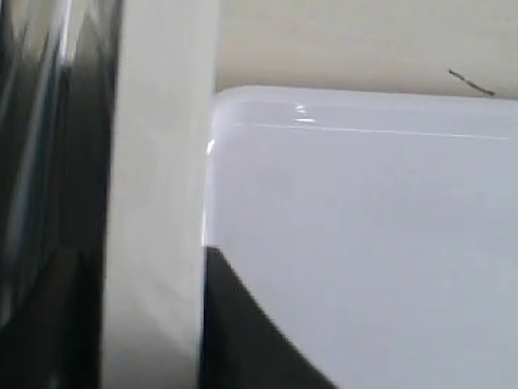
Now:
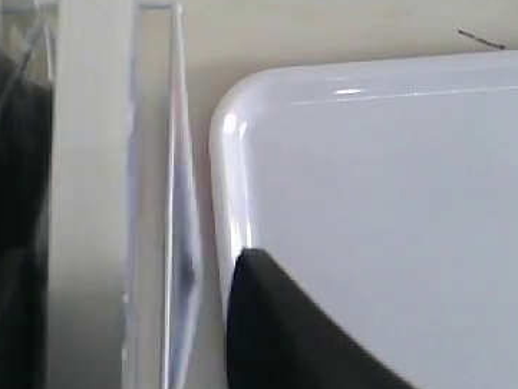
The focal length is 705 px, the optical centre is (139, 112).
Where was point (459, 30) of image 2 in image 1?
[450, 71]
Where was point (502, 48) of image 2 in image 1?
[491, 94]
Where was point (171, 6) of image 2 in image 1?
hidden
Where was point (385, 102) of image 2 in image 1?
[363, 136]
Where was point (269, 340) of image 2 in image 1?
on the gripper
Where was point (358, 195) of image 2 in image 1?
[321, 230]
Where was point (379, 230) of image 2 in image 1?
[338, 269]
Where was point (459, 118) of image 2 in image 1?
[437, 163]
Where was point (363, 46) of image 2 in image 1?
[349, 73]
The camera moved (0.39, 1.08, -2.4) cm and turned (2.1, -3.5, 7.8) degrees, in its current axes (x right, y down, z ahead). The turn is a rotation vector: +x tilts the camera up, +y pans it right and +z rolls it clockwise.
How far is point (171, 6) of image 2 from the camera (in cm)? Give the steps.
Same point in image 1: hidden, so can't triangulate
Depth by eye ≈ 32.4 cm
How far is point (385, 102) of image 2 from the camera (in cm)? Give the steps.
Same point in image 1: (363, 136)
Lens distortion: small
Corrected for the turn = (363, 136) rotated by (-2.1, 3.5, -7.8) degrees = (415, 128)
Disparity in x = 415 − 385 = 30 px
Pixels from centre = 415 − 139 = 276 px
Depth = (focal length × move right − pixels from centre × move ahead) / disparity = (705 × 0.39 − 276 × (-2.4)) / 30 = (274.95 − (-662.4)) / 30 = 937.35 / 30 = 31.2 cm
